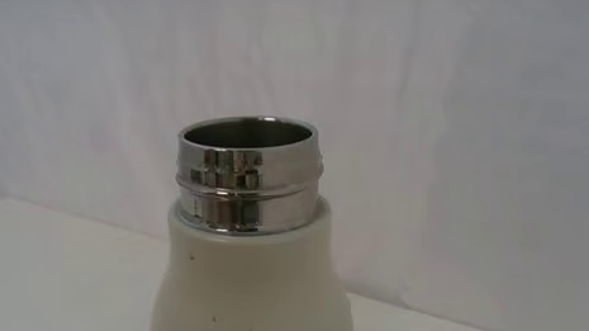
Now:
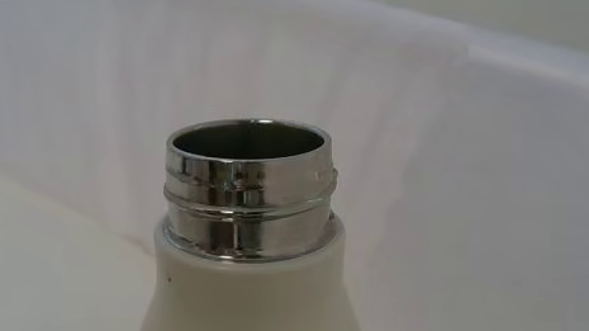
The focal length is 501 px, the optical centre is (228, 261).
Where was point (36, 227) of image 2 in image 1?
[85, 254]
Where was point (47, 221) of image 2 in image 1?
[95, 245]
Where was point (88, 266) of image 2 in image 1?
[139, 281]
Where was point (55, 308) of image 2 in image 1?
[112, 327]
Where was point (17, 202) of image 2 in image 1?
[64, 234]
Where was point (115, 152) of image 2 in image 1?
[143, 163]
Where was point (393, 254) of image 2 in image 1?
[445, 198]
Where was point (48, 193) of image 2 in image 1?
[91, 219]
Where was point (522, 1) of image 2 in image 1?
out of view
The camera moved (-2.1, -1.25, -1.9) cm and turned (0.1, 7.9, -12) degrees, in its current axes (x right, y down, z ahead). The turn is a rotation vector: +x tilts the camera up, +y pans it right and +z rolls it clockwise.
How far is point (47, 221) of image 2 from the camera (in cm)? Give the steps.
In image 1: (95, 245)
Lens distortion: small
Without the rotation = (95, 245) rotated by (-0.1, -7.9, 12) degrees = (25, 209)
Shift in x = 25 - 47 = -22 px
Pixels from centre = 25 - 228 = -203 px
Depth = (focal length * move right - pixels from centre * move ahead) / shift = (501 * (-2.1) - (-203) * (-1.9)) / (-22) = (-1052.1 - 385.7) / (-22) = -1437.8 / (-22) = 65.4 cm
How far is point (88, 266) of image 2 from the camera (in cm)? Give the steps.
In image 1: (139, 281)
Lens distortion: small
Without the rotation = (139, 281) rotated by (-0.1, -7.9, 12) degrees = (64, 256)
Shift in x = 64 - 88 = -24 px
Pixels from centre = 64 - 228 = -164 px
Depth = (focal length * move right - pixels from centre * move ahead) / shift = (501 * (-2.1) - (-164) * (-1.9)) / (-24) = (-1052.1 - 311.6) / (-24) = -1363.7 / (-24) = 56.8 cm
